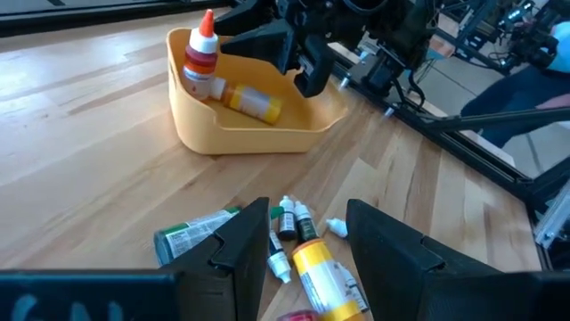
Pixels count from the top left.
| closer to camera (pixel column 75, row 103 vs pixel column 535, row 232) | pixel column 75, row 103 |
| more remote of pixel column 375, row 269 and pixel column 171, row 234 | pixel column 171, row 234 |
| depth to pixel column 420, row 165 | 50.4 cm |
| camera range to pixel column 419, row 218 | 40.3 cm |
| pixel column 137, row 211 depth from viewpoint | 25.6 cm |
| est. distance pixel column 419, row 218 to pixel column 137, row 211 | 35.3 cm |
